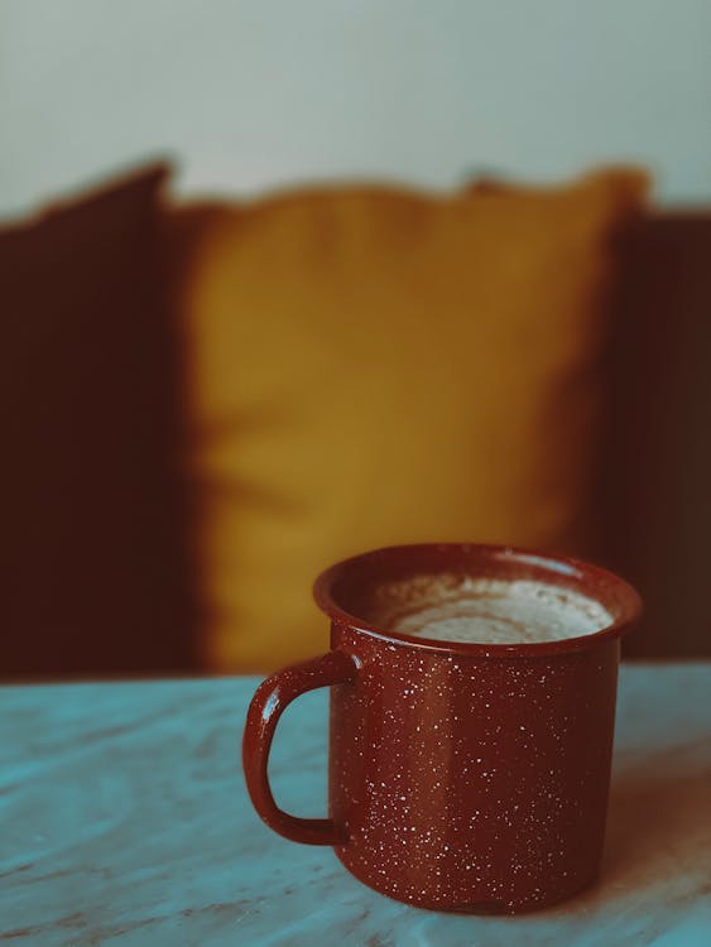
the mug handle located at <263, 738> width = 3.3 centimetres.
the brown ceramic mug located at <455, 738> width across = 10.2 centimetres.
